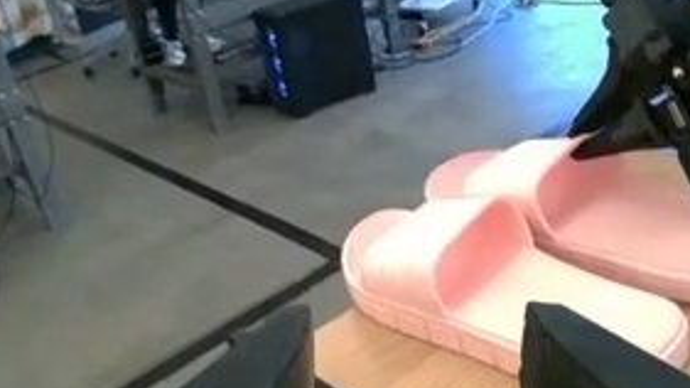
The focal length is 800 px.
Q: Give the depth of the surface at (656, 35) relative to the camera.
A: approximately 458 mm
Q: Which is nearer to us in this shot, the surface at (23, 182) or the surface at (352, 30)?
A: the surface at (23, 182)
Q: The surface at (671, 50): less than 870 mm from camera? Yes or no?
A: yes
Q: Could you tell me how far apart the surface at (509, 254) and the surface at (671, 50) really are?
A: approximately 158 mm
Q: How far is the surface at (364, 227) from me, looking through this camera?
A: approximately 592 mm
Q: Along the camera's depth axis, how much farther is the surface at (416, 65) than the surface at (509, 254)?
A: approximately 3543 mm
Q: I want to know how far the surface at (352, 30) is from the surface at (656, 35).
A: approximately 3306 mm
